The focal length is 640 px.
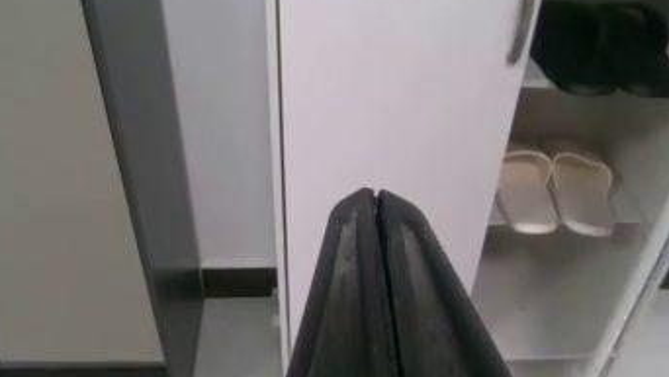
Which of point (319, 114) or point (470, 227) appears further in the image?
point (470, 227)

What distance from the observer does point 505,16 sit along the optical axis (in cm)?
68.7

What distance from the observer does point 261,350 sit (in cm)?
121.5

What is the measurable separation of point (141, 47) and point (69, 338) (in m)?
0.456

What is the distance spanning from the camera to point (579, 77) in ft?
2.635

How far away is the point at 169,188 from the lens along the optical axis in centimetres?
100.1

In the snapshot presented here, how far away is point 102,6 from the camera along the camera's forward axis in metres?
0.679

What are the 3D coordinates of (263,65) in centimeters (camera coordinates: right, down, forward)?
(-11.8, -19.6, 104.4)

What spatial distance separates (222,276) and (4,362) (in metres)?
0.442

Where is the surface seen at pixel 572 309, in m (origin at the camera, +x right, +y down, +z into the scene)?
(0.413, 0.213, 1.119)

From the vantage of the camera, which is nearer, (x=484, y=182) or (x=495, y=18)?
(x=495, y=18)

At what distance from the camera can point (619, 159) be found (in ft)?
3.368

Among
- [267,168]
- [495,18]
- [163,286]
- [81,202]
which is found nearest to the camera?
[495,18]

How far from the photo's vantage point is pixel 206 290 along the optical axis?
1311 millimetres

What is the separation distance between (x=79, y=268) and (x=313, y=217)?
0.338 metres

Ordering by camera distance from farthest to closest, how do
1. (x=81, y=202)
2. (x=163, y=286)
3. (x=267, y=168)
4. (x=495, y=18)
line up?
(x=267, y=168), (x=163, y=286), (x=81, y=202), (x=495, y=18)

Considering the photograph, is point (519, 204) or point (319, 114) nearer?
point (319, 114)

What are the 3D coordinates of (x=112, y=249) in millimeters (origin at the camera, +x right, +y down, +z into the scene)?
(-301, 82, 852)

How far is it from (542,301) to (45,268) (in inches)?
32.09

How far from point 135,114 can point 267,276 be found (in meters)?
0.579

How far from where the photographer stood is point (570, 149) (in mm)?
1038

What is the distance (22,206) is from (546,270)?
88.1 cm

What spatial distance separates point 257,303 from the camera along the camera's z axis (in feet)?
4.274
